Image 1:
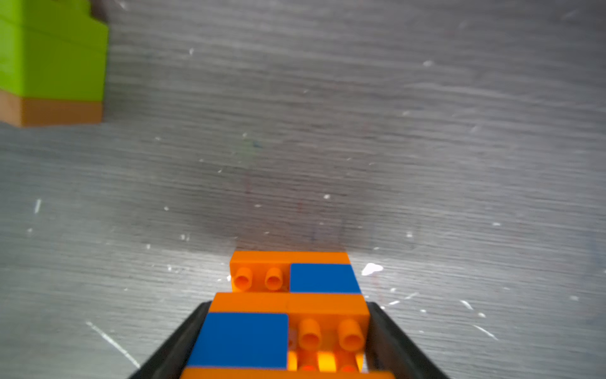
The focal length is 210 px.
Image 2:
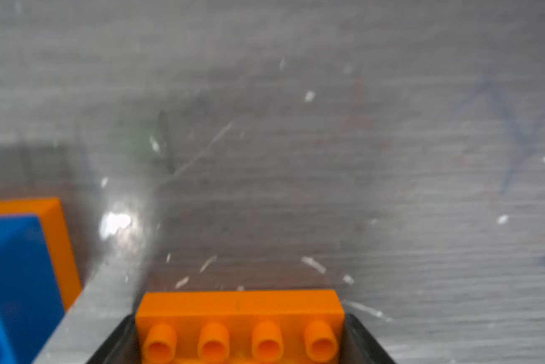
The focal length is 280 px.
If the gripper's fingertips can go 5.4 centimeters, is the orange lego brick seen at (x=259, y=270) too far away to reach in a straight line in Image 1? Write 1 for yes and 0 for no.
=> 0
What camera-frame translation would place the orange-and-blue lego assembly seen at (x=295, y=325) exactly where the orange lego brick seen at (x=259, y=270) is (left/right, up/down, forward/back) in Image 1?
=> left by 1.8 centimeters, up by 1.2 centimeters, forward by 2.5 centimeters
